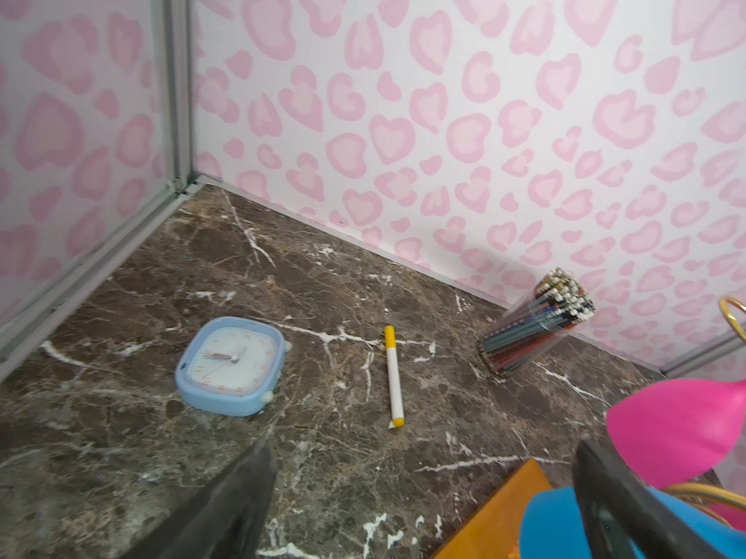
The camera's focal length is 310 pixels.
Question: If something were placed exactly halfway between the blue alarm clock at pixel (231, 362) and the white-and-yellow marker at pixel (390, 329), would it appear to the right of the blue alarm clock at pixel (231, 362)?
(A) yes (B) no
Answer: A

Question: Would you disagree or agree that, from the camera's view, the blue alarm clock at pixel (231, 362) is not on the gripper's right?
(A) agree (B) disagree
Answer: A

